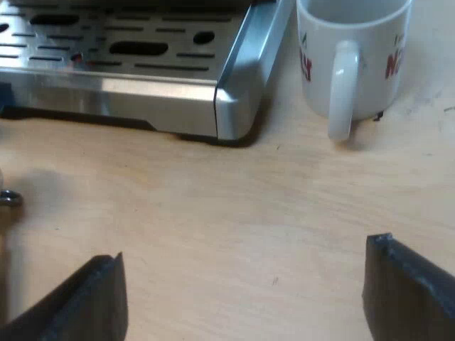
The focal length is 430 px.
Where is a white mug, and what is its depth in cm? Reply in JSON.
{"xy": [348, 57], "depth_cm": 29.3}
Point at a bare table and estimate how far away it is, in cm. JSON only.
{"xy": [213, 227], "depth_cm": 32.9}
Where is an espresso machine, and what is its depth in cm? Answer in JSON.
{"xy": [142, 92], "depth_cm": 35.3}
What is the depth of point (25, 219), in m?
0.364
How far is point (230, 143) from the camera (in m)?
0.375
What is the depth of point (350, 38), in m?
0.298
